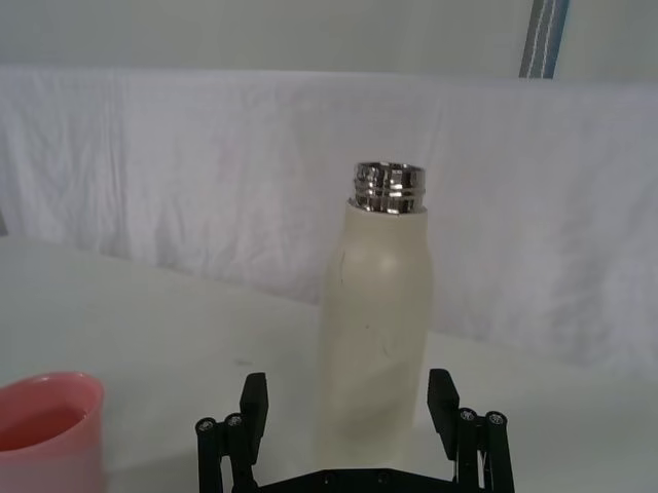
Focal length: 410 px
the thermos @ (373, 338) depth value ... 22.2 cm.
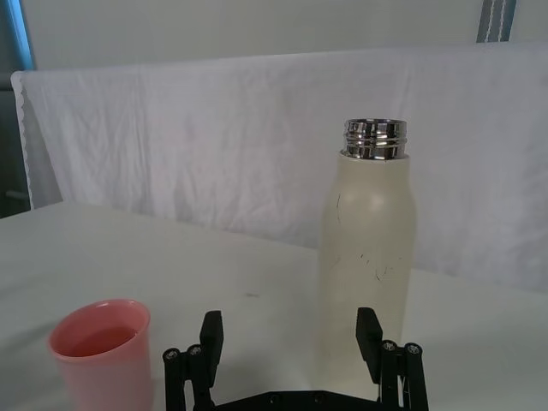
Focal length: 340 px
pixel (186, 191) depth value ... 73.2 cm.
